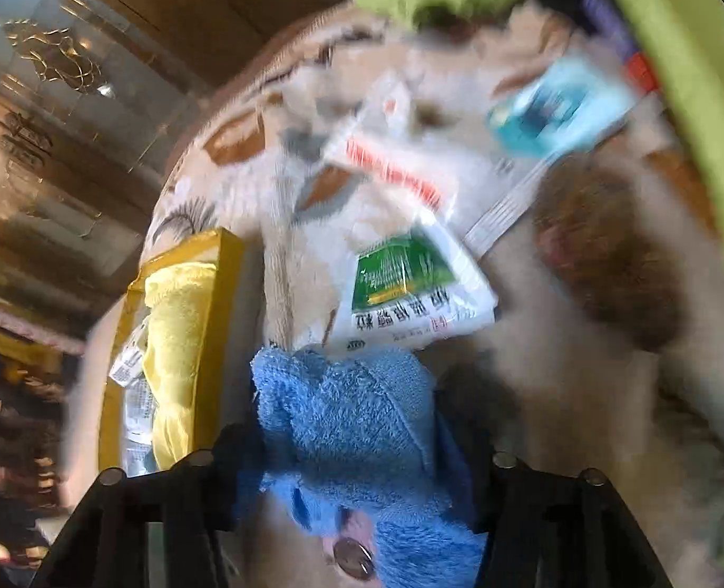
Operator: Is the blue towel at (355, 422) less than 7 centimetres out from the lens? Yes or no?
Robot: No.
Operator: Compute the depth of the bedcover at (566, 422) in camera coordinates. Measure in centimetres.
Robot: 10.4 centimetres.
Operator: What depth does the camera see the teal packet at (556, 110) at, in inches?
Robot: I'd say 4.9 inches.
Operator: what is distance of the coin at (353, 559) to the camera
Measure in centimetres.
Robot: Depth: 11.9 centimetres.
